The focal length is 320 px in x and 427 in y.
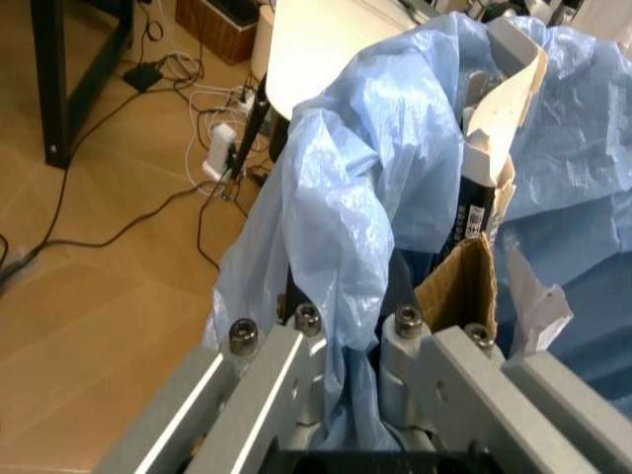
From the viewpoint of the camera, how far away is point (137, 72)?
1427mm

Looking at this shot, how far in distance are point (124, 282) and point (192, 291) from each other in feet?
0.62

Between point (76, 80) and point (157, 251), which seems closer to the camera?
point (157, 251)

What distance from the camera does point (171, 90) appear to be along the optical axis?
1.49m

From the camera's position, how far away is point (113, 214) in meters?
1.03

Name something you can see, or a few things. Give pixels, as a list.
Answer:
- blue bag (365, 226)

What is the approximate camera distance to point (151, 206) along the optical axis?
1112 millimetres

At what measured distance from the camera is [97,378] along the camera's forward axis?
2.573 feet

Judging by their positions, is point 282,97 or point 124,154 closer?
point 282,97

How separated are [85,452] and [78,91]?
3.068ft

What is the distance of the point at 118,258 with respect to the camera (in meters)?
0.96

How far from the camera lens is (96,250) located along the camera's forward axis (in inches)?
37.21

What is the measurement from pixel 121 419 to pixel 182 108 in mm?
1051

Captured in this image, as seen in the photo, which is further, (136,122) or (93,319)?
(136,122)

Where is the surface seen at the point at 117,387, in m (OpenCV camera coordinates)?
(-0.496, 0.280, 0.793)

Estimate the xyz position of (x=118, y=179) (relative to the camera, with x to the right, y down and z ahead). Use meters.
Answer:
(-0.688, -0.156, 1.107)

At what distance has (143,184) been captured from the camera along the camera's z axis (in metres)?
1.15

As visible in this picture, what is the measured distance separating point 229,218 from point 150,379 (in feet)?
1.77
